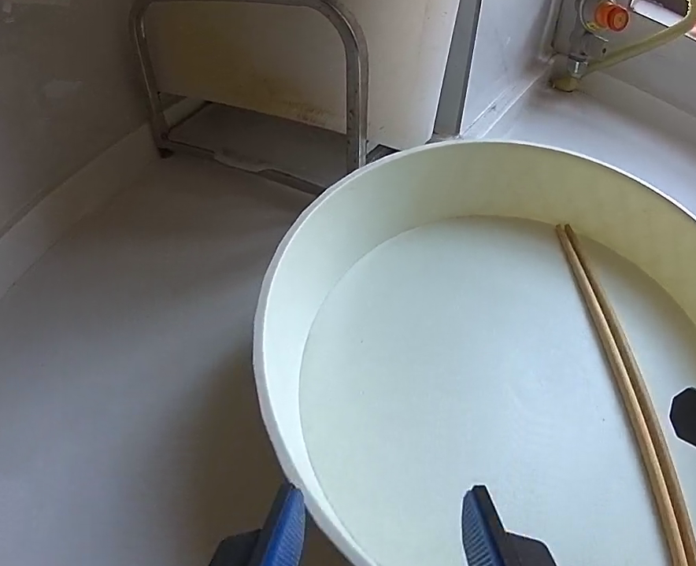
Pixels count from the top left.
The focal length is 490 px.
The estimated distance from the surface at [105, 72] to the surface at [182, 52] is 7.1 cm.
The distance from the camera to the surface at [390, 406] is 23.0 cm.
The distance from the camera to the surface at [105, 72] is 34.3 cm.
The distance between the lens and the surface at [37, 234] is 34.2 cm.
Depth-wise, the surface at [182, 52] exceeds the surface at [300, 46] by 5.8 cm.
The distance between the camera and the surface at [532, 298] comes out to 27.6 cm.
